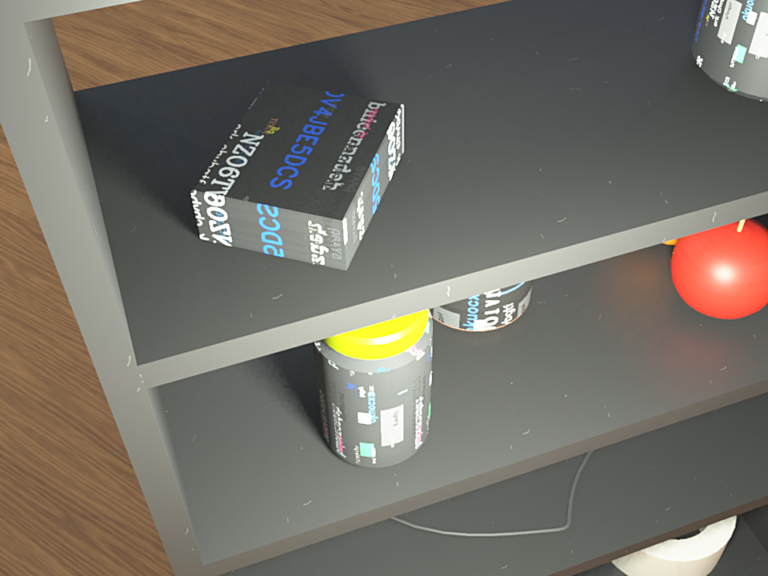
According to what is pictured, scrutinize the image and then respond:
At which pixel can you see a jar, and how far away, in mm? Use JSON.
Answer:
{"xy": [377, 390], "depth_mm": 458}

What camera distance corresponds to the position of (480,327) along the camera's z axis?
1.883ft

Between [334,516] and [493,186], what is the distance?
0.642ft

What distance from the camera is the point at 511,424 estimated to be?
0.533 m

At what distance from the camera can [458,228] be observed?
40.9 centimetres

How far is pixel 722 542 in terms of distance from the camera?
78.1 cm

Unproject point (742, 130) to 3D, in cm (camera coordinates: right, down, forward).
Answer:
(17.4, -7.7, 45.4)

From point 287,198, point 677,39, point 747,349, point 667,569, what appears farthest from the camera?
point 667,569

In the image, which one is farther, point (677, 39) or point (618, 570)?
point (618, 570)

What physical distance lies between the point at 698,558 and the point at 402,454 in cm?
39.0

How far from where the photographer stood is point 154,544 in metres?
0.858

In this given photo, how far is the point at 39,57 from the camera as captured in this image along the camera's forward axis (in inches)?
11.06

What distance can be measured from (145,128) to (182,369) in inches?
5.92

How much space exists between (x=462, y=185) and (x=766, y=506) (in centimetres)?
53.6

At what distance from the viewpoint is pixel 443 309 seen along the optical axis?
0.571 metres

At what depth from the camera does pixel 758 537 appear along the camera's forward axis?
833 millimetres

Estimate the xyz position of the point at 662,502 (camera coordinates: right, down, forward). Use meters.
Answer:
(0.202, 0.156, 0.680)
